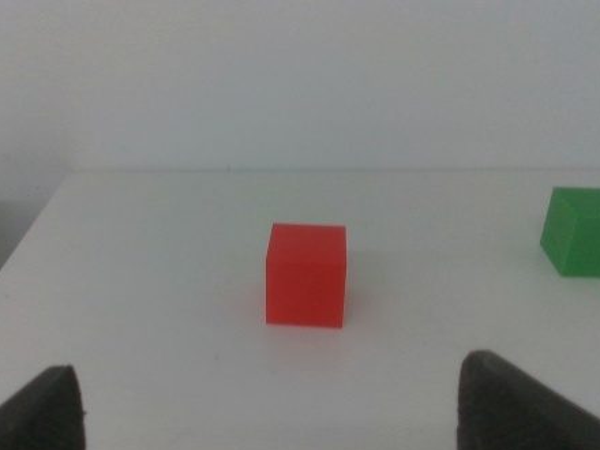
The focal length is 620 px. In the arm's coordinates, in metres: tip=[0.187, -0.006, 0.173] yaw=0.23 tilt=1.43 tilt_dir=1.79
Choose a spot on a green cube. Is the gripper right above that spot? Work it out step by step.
Green cube: at (595, 233)
Going straight down, the gripper lands: below the image
Error right in the image: about 0.246 m
Error up in the image: about 0.310 m
Image right, in the arm's axes = (cos(yaw), sin(yaw)) = (cos(0.23), sin(0.23)) = (0.974, 0.228)
Image up, in the arm's axes = (-sin(yaw), cos(yaw)) = (-0.228, 0.974)
Move = error right * image right + error up * image up = 0.246 * (0.974, 0.228) + 0.310 * (-0.228, 0.974) = (0.169, 0.358) m
New position = tip + move = (0.187, -0.006) + (0.169, 0.358) = (0.356, 0.352) m
Distance to move = sqrt(0.169^2 + 0.358^2) = 0.396 m
Lined up (within 0.02 m)? 0.396 >= 0.02, so no
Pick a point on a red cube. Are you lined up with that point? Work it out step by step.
Red cube: at (306, 274)
Going straight down, the gripper lands: below the image
Error right in the image: about 0.031 m
Error up in the image: about 0.252 m
Image right, in the arm's axes = (cos(yaw), sin(yaw)) = (cos(0.23), sin(0.23)) = (0.974, 0.228)
Image up, in the arm's axes = (-sin(yaw), cos(yaw)) = (-0.228, 0.974)
Move = error right * image right + error up * image up = 0.031 * (0.974, 0.228) + 0.252 * (-0.228, 0.974) = (-0.027, 0.253) m
New position = tip + move = (0.187, -0.006) + (-0.027, 0.253) = (0.160, 0.247) m
Distance to move = sqrt((-0.027)^2 + 0.253^2) = 0.254 m
Lined up (within 0.02 m)? 0.254 >= 0.02, so no
